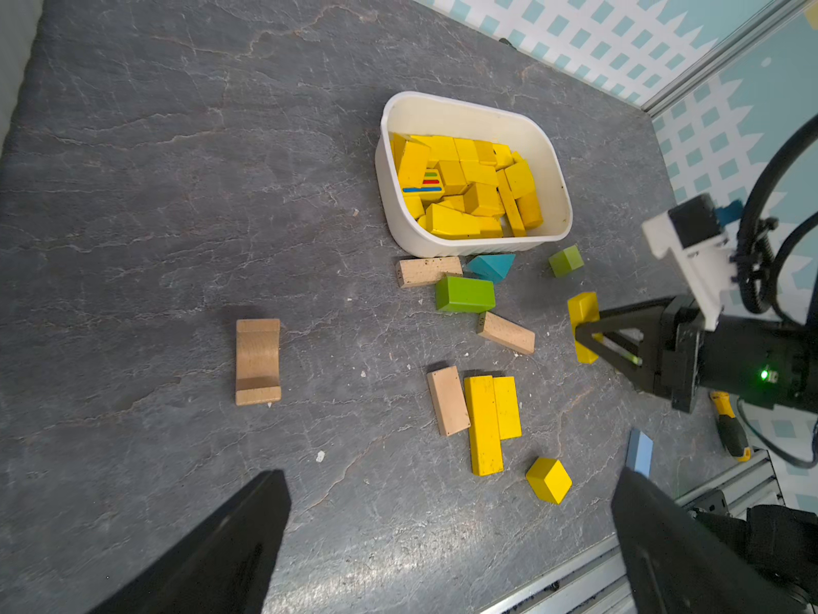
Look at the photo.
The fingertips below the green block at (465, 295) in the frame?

yes

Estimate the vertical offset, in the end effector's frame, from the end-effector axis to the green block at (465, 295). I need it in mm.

74 down

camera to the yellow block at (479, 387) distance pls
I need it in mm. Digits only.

361

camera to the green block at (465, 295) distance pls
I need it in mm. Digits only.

365

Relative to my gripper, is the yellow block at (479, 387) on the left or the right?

right

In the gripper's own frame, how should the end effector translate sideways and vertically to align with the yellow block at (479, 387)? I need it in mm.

34 to the right, then 153 down

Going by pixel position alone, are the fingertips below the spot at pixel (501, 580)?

no

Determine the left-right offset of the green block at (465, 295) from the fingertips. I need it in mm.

19 to the right

